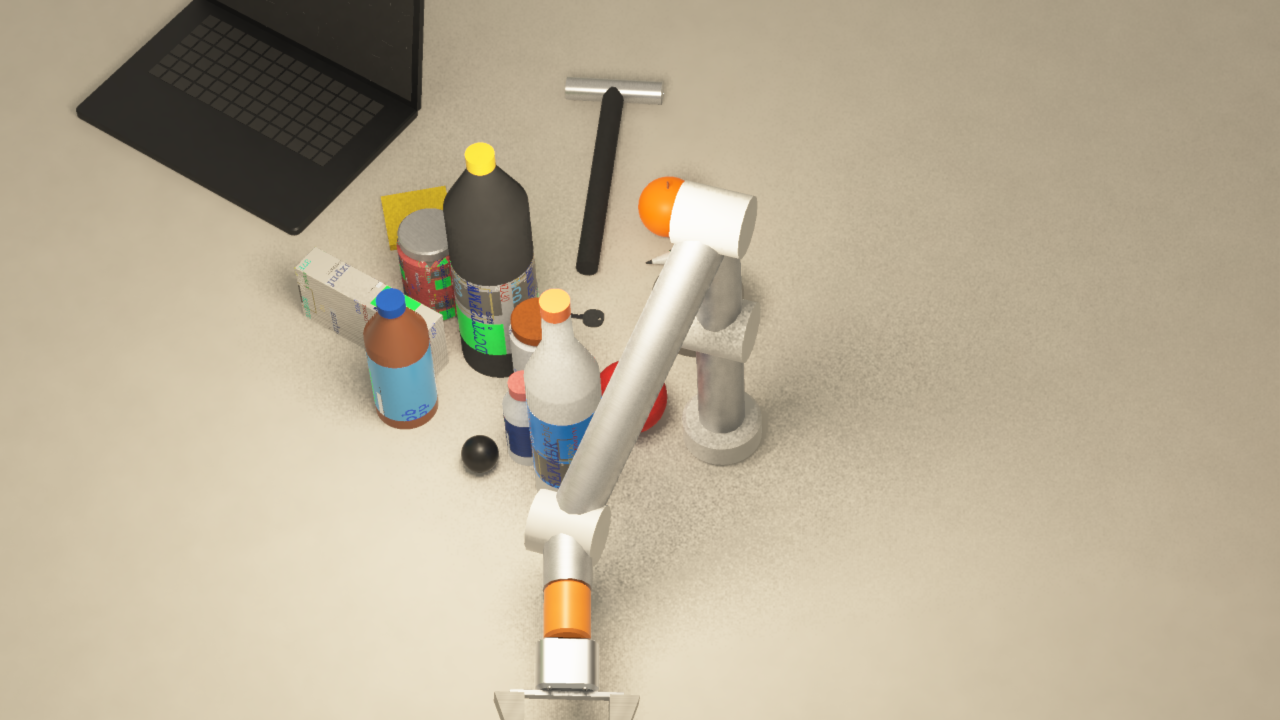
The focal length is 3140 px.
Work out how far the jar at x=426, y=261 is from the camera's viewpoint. around 3.3 metres
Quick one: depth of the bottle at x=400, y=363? around 3.2 metres
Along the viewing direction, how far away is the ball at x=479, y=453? around 3.3 metres
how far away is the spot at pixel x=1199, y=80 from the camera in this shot around 3.6 metres
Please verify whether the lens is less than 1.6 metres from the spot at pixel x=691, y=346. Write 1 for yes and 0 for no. 0
